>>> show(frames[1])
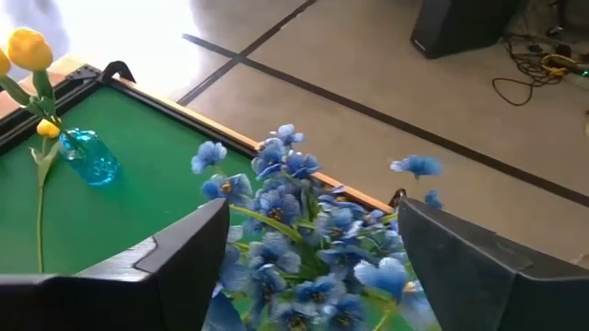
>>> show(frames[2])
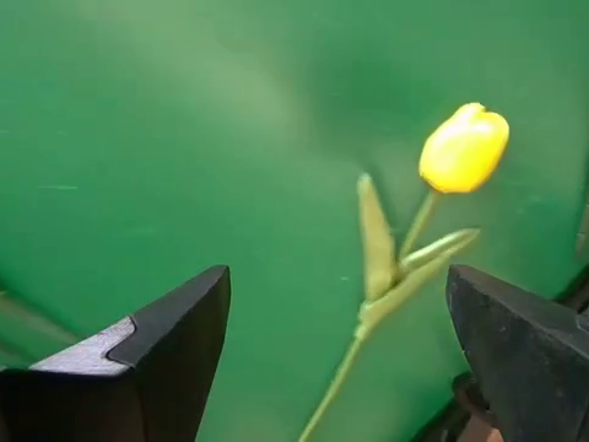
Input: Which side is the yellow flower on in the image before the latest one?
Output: left
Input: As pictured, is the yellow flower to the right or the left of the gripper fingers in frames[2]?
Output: right
